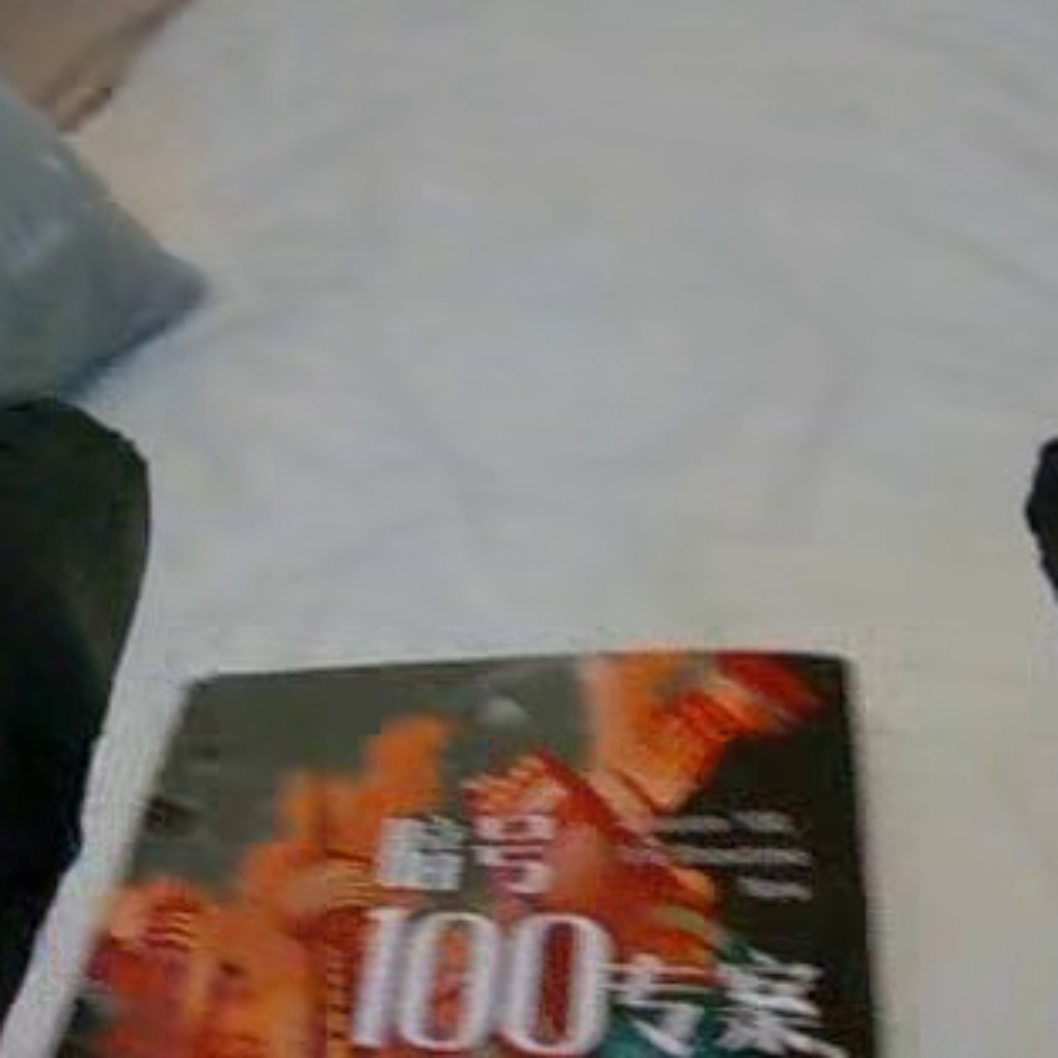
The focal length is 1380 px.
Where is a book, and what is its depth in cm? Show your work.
Position in the image: (470, 911)
Opposite edges: (109, 908), (864, 908)
Span in pixels = 864 - 109 = 755 px
Physical span ~ 14.5 cm
Distance = focal length * physical span / span in pixels = 1380 * 14.5 / 755 = 26.5 cm
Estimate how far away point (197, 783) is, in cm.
29.4
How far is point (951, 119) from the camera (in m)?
0.50
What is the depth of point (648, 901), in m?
0.25
